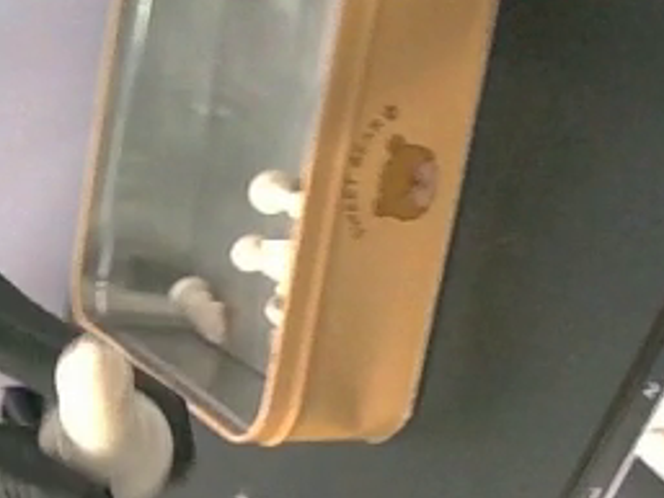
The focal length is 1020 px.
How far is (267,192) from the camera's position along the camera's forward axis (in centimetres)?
37.6

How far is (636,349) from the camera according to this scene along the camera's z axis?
26.2 cm

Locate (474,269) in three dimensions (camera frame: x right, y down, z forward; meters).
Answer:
(0.045, 0.007, 0.319)

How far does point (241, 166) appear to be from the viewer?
0.451 m

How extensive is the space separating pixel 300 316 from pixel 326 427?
0.130ft

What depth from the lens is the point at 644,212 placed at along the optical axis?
265mm

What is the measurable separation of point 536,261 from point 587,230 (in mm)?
21

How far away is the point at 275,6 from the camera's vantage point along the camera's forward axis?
440mm

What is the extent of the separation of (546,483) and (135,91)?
0.267m

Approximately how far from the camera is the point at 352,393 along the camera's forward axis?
0.321 metres

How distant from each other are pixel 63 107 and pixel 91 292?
9.53 inches

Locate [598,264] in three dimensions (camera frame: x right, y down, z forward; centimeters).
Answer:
(7.3, 0.4, 27.7)

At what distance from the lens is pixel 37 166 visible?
66.9cm

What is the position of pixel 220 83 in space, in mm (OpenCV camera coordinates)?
(-50, -75, 469)

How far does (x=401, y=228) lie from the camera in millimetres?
319

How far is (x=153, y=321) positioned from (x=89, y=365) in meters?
0.319

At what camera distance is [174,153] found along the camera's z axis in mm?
473
